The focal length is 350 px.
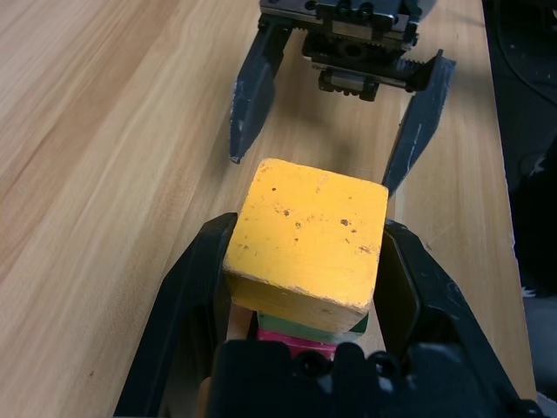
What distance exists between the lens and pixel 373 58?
206 millimetres

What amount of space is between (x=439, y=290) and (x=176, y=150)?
21.4 cm

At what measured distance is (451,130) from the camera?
0.968ft

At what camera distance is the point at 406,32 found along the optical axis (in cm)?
17.7

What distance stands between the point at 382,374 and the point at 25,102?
0.998 ft

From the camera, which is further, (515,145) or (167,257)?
(515,145)

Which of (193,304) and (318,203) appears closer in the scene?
(193,304)

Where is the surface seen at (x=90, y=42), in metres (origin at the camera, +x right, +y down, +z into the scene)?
(-0.161, -0.145, 0.293)

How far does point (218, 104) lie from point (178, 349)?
0.786ft

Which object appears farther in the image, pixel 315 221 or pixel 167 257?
pixel 167 257

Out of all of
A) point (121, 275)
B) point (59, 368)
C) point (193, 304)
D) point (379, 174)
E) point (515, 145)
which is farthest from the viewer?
point (515, 145)

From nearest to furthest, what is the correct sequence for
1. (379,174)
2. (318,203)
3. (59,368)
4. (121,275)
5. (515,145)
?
1. (318,203)
2. (59,368)
3. (121,275)
4. (379,174)
5. (515,145)

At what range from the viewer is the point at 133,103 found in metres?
0.267

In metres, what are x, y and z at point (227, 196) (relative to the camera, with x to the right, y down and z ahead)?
(-0.035, -0.010, 0.239)

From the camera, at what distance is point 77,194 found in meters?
0.226

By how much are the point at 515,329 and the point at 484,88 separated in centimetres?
22.6

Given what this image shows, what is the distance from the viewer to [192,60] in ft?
0.976

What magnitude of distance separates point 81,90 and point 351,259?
270 millimetres

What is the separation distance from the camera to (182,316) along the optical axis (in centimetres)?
7.4

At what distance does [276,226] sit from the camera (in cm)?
9.6

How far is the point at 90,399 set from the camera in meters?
0.174

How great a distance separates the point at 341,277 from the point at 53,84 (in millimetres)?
286

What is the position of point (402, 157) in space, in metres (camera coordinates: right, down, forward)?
(0.058, -0.025, 0.161)
